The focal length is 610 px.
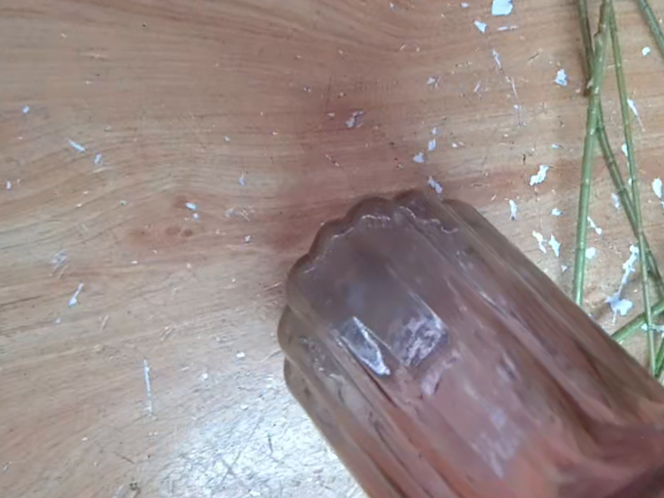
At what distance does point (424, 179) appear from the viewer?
27.8cm

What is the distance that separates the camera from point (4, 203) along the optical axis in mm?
258

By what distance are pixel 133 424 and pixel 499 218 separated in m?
0.180

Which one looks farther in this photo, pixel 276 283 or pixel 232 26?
pixel 276 283

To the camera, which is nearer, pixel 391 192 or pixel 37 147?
pixel 37 147

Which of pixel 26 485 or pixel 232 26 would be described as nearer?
pixel 232 26

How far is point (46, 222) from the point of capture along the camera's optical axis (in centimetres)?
26.1

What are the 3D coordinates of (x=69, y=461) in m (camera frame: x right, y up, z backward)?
(-0.101, -0.081, -0.279)

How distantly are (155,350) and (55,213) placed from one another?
0.061 meters

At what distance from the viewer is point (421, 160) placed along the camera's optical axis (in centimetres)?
27.6

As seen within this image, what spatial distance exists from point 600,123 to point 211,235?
188 mm

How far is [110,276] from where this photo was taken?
268 millimetres

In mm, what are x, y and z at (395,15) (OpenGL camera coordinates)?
(29, 92, -264)

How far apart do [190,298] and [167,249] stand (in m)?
0.021

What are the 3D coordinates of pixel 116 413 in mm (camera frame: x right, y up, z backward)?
(-83, -64, -278)

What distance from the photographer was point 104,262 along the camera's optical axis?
267 millimetres

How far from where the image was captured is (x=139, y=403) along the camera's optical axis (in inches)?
10.96

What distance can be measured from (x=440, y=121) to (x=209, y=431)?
0.164 metres

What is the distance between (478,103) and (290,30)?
3.34 inches

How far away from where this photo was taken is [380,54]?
266 mm

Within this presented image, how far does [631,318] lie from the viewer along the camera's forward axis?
0.309 meters
